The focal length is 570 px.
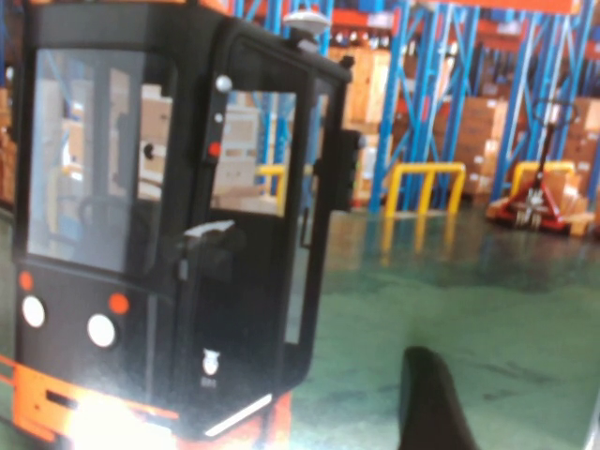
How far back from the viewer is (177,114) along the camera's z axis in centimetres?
10.0

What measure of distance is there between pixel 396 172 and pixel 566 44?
0.132 feet

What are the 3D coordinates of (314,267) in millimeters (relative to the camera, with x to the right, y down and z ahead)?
(3, 7, 127)

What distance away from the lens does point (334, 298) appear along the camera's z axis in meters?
0.133

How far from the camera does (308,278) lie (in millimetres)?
127

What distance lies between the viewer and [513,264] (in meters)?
0.121

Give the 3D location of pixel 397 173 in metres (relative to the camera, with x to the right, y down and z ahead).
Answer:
(0.022, -0.014, 0.124)

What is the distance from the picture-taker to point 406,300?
0.129 meters

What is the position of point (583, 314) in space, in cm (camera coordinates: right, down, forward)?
(5.9, 1.6, 11.9)

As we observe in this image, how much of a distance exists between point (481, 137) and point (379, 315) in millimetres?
45

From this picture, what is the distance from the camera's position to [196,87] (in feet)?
0.328

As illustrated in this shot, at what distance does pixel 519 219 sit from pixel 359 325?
0.042 metres

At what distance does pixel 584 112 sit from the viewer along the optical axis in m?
0.111

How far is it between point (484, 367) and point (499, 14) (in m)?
0.074

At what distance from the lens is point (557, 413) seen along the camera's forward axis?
0.125m

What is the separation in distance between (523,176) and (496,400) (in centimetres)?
5.0

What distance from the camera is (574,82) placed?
0.362ft
